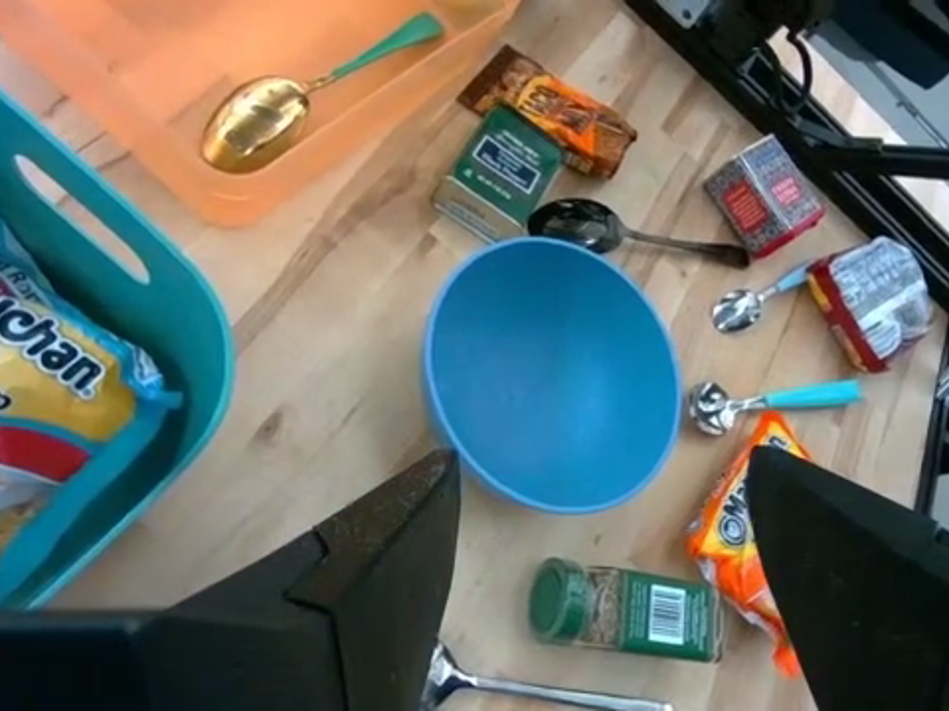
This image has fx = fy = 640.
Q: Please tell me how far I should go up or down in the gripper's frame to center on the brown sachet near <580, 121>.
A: Up: 61 mm
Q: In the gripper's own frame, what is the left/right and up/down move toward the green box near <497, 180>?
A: Left: 44 mm, up: 25 mm
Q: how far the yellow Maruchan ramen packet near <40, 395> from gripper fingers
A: About 237 mm
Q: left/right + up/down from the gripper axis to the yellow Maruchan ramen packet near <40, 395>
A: Left: 200 mm, down: 37 mm
